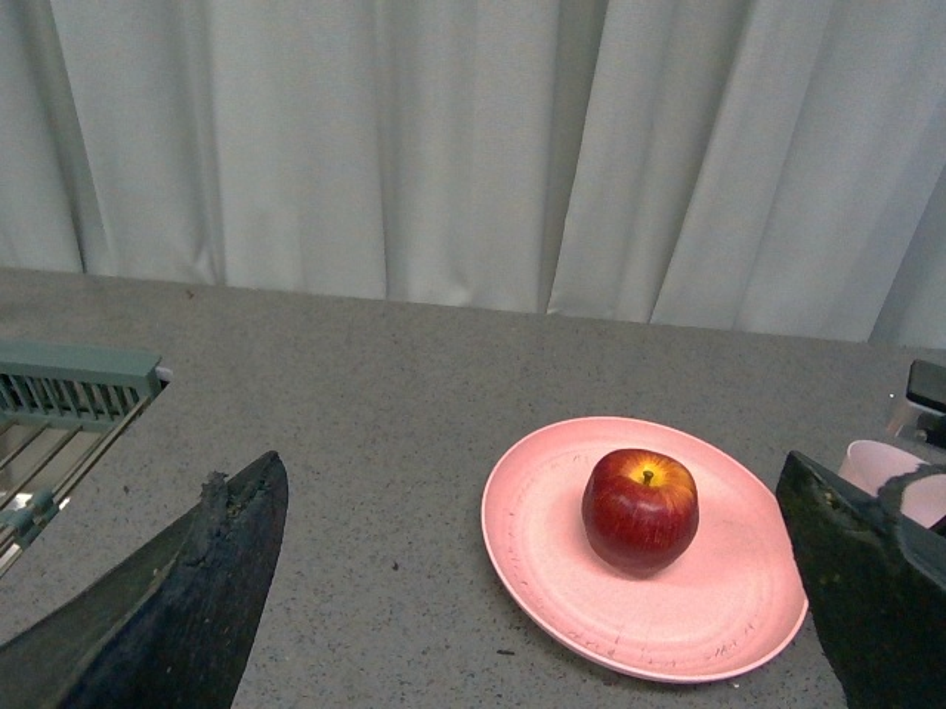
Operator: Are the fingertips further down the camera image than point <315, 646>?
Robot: No.
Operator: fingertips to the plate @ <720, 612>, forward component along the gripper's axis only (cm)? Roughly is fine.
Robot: About 17 cm, forward only.
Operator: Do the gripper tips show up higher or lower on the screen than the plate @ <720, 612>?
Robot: In the camera image, the gripper tips appear higher than the plate @ <720, 612>.
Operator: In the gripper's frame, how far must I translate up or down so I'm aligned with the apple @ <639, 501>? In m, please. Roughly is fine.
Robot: Move 0.19 m down.
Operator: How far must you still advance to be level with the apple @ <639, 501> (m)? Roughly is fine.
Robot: 0.20 m forward.
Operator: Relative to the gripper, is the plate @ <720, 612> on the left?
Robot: No.
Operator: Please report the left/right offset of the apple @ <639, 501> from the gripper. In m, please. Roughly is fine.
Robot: Approximately 0.10 m right.
